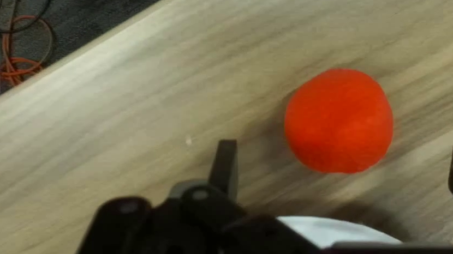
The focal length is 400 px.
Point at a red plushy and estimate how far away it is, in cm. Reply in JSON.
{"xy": [339, 121], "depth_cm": 14.4}
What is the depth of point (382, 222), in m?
0.206
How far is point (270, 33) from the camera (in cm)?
18.1
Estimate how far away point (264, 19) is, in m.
0.180
